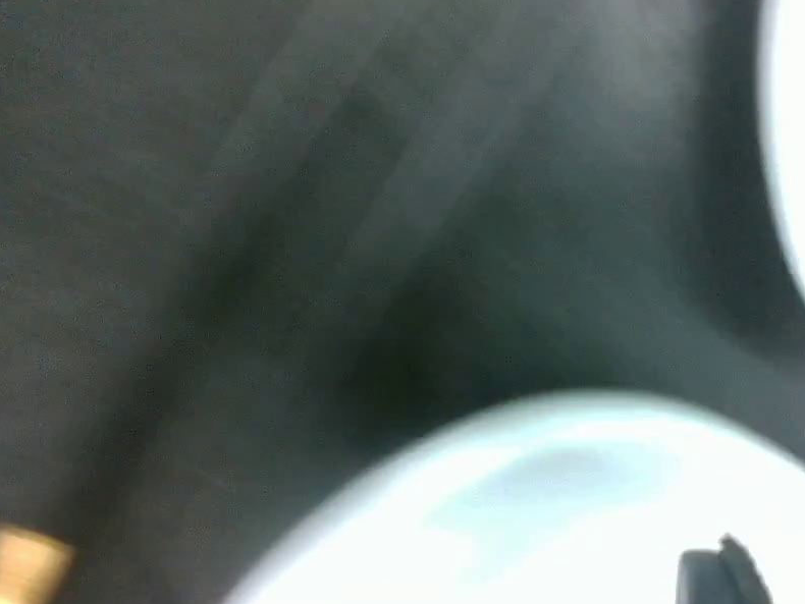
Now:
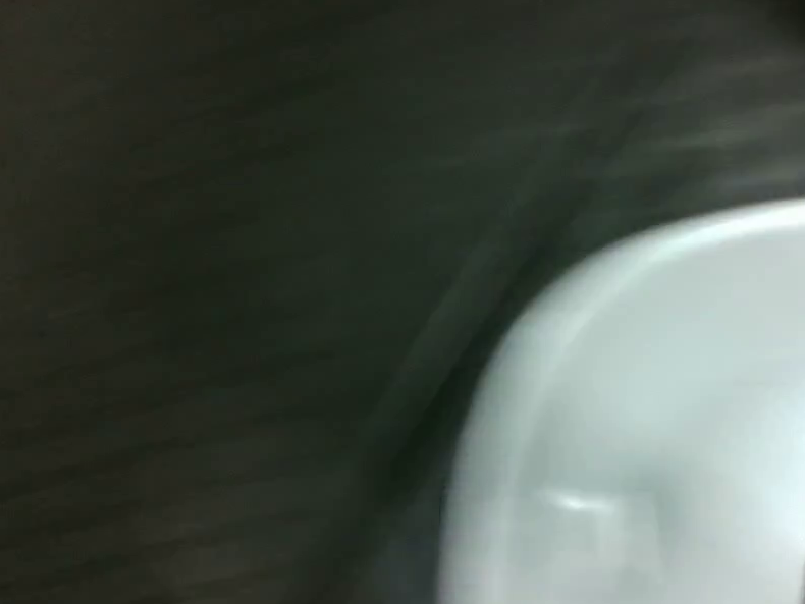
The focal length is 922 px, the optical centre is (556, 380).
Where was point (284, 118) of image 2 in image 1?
out of view
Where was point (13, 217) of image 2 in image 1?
out of view
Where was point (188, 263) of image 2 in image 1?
out of view
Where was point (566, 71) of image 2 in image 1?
out of view
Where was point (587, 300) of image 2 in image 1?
out of view
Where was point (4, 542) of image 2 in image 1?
out of view
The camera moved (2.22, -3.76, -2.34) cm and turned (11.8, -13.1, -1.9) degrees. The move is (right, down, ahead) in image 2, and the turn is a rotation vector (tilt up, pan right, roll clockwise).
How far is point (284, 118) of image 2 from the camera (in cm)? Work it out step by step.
In image 1: out of view, so can't triangulate
Depth by eye ≈ 19.0 cm
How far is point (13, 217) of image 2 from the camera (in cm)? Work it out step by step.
In image 1: out of view, so can't triangulate
Depth by eye ≈ 20.0 cm
